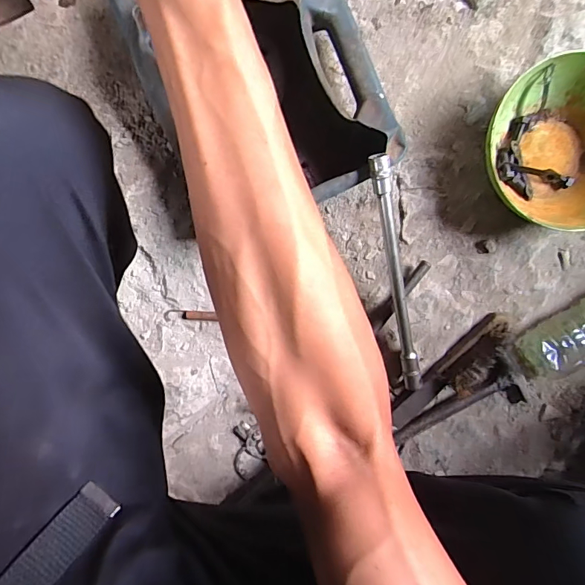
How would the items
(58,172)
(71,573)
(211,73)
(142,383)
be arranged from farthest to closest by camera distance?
(142,383) > (71,573) > (58,172) > (211,73)

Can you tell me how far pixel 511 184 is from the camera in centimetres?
52.0

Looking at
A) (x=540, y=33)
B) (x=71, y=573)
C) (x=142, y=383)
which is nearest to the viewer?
(x=71, y=573)

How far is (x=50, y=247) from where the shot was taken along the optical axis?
24.4 cm

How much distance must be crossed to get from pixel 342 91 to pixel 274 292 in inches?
15.80

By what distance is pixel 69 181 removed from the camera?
243 millimetres

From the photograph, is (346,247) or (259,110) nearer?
(259,110)

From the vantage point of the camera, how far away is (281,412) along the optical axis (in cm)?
22.5

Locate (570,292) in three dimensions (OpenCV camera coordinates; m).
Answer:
(0.368, 0.000, 0.553)

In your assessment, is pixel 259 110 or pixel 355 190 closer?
pixel 259 110

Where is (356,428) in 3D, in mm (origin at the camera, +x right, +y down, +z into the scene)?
(33, 70, 219)

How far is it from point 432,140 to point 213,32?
41.0cm

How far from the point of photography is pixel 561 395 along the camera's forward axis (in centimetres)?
56.5

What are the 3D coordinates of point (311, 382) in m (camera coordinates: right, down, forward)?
(0.010, 0.046, 0.218)

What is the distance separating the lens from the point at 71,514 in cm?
30.9

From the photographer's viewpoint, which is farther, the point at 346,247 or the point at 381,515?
the point at 346,247

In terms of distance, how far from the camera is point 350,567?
187 mm

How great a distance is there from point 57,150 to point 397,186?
1.308ft

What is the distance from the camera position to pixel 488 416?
22.35 inches

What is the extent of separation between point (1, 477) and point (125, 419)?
9.5 cm

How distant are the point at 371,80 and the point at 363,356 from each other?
1.178 ft

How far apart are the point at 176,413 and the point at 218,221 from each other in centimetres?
41.4

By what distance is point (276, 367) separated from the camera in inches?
8.74
